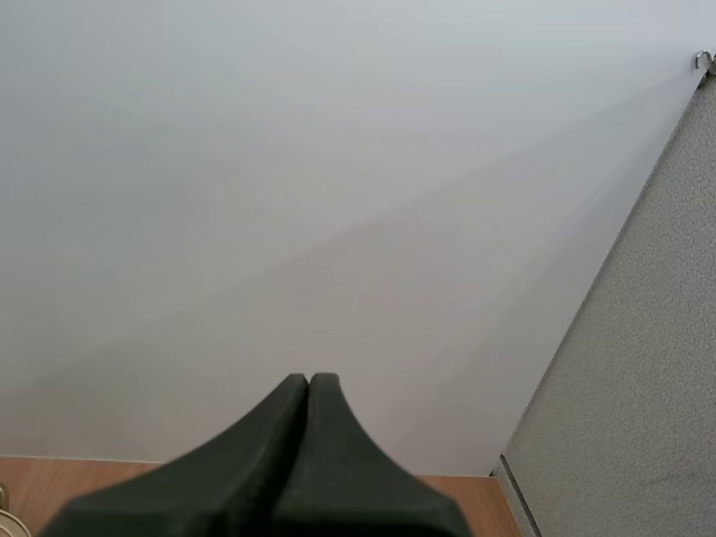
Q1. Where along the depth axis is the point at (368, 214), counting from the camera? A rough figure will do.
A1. It's 18 inches away.

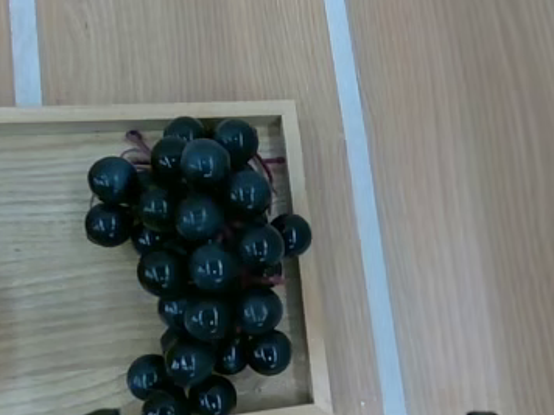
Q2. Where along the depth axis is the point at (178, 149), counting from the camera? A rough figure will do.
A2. It's 11 inches away.

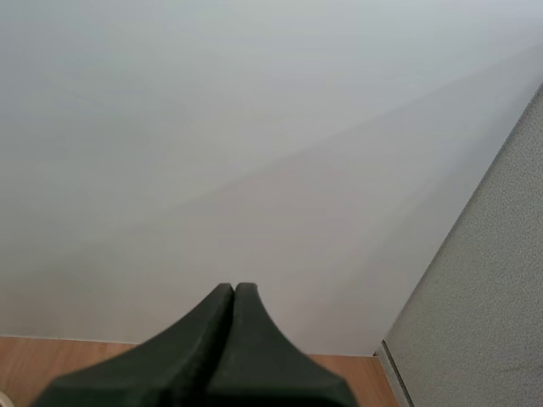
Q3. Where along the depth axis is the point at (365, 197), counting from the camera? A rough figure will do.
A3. It's 19 inches away.

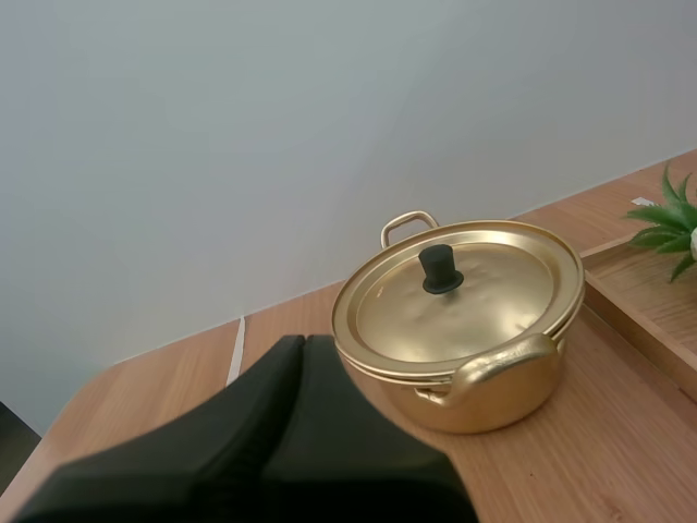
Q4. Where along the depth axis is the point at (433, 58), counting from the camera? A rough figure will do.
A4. It's 16 inches away.

